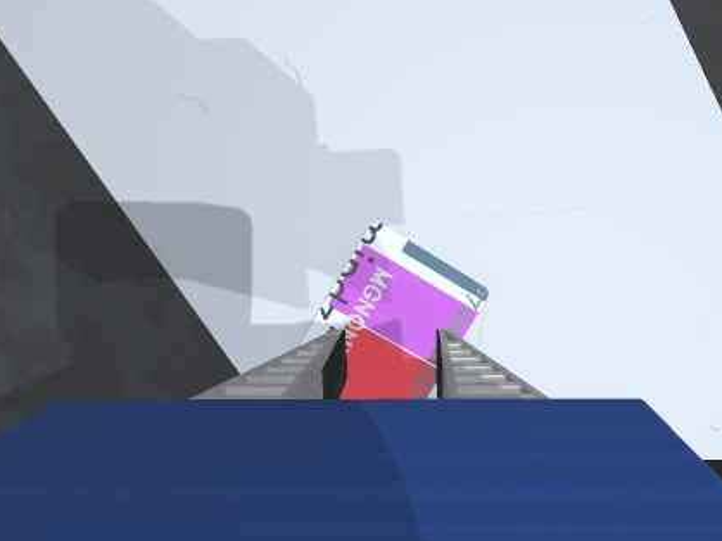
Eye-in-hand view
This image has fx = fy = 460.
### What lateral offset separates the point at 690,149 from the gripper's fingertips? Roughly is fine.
5 inches right

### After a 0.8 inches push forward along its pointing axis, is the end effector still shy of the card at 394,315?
yes

